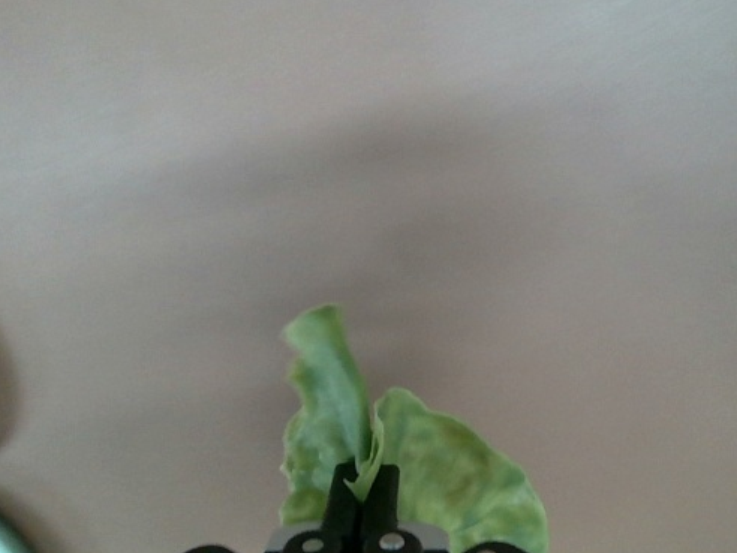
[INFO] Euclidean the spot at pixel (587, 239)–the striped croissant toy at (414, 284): No striped croissant toy in this image
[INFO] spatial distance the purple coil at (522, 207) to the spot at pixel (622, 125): Not visible
